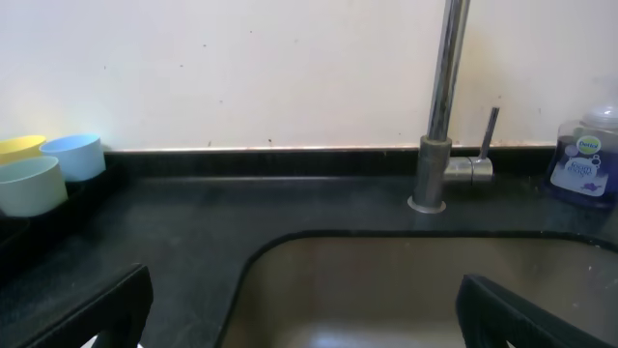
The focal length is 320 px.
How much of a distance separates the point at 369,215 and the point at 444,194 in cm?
12.3

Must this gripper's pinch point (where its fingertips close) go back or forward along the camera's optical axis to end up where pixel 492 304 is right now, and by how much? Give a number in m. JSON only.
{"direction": "back", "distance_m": 0.019}

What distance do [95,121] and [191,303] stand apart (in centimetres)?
37.0

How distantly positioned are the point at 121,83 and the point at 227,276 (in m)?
0.34

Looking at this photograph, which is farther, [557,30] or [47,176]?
[557,30]

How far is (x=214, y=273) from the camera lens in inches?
12.91

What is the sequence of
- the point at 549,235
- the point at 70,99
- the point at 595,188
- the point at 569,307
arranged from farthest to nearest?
the point at 70,99 → the point at 595,188 → the point at 549,235 → the point at 569,307

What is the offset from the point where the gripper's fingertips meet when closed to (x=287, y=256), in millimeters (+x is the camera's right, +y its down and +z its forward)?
(-23, 61, 265)

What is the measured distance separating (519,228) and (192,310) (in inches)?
14.65

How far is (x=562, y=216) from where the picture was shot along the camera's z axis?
39.0 centimetres

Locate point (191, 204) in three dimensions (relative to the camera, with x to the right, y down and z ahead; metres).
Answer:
(-0.165, 0.039, 0.450)

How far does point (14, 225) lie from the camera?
0.35m

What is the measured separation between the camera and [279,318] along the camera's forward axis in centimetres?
32.8

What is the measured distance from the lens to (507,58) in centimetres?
43.2

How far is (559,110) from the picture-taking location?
1.503ft

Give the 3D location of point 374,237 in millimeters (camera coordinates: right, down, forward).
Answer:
(79, 71, 373)

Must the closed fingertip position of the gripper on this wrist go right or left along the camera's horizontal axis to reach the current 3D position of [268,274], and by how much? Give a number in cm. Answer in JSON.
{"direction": "left", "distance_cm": 4.3}

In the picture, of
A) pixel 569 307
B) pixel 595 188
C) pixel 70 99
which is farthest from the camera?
pixel 70 99

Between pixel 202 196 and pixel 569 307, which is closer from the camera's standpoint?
pixel 569 307

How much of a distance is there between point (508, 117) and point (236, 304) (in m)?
0.45

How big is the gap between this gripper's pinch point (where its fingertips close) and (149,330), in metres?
0.24

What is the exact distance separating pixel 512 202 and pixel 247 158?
38.2 cm

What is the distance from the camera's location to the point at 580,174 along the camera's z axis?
40.2cm

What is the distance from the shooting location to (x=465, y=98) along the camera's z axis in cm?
45.9

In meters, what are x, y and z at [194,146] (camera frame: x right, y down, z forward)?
(-0.181, -0.049, 0.508)

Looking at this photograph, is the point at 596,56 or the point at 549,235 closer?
the point at 549,235

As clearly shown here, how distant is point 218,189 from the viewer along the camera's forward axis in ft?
1.58
